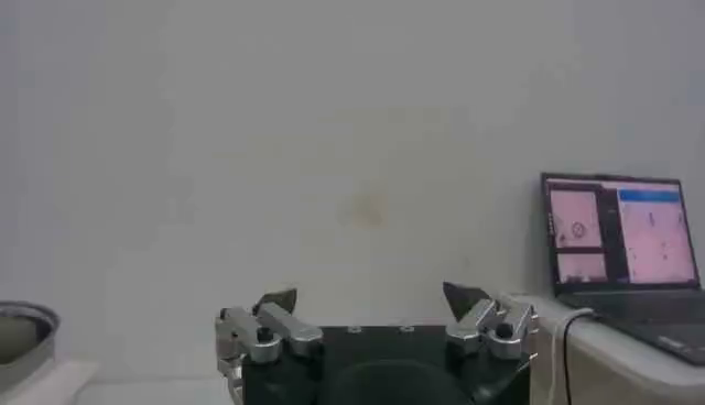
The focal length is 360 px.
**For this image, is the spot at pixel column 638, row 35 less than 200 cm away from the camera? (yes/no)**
Yes

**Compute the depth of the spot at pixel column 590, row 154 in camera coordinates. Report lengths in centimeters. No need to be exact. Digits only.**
82

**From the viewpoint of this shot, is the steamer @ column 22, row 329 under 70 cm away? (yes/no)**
Yes

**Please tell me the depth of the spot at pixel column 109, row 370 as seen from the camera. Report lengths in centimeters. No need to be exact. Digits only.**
64

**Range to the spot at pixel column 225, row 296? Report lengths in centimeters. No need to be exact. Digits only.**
68

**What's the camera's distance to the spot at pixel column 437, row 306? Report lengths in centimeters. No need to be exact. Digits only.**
77

